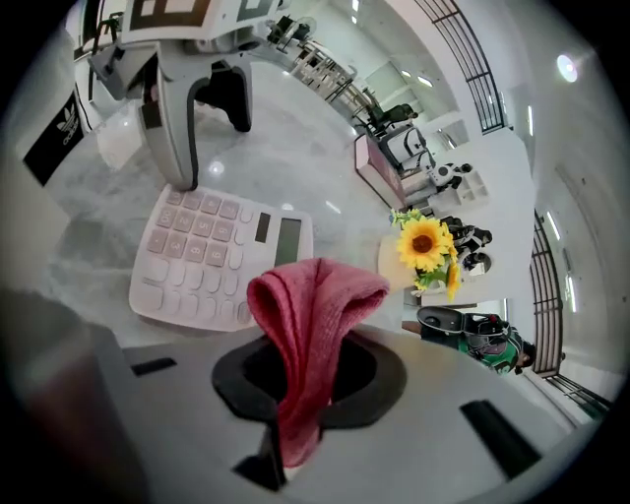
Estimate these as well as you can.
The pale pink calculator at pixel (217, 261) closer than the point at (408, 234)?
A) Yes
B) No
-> A
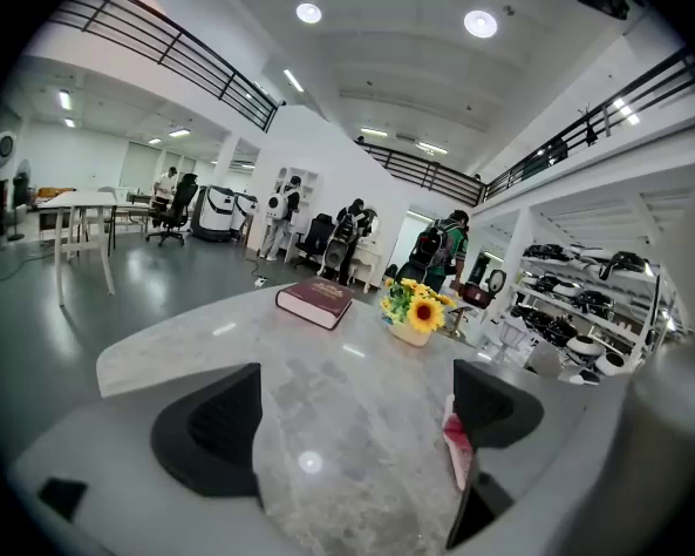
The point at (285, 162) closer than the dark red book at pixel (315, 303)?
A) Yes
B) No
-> B
